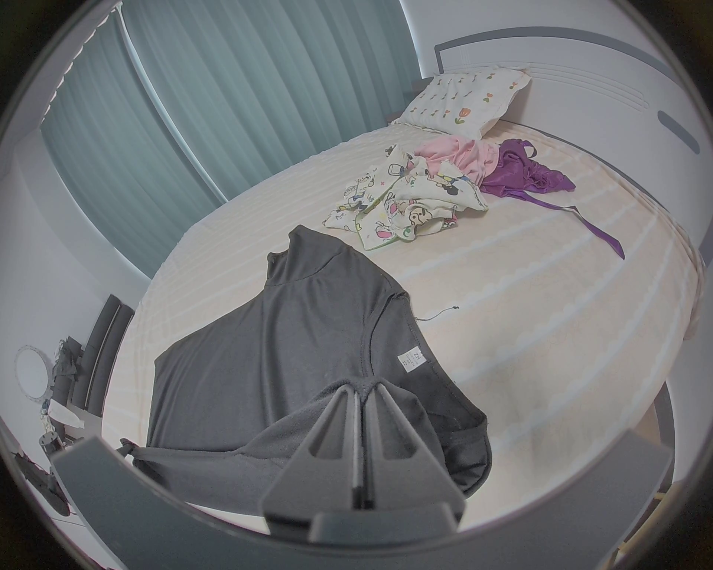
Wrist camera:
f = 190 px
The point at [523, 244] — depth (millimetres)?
239 millimetres
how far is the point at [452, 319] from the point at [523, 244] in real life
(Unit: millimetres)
181 millimetres
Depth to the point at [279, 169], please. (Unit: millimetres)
1282 millimetres
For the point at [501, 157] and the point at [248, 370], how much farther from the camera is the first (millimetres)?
40 millimetres
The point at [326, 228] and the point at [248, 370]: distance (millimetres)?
320 millimetres
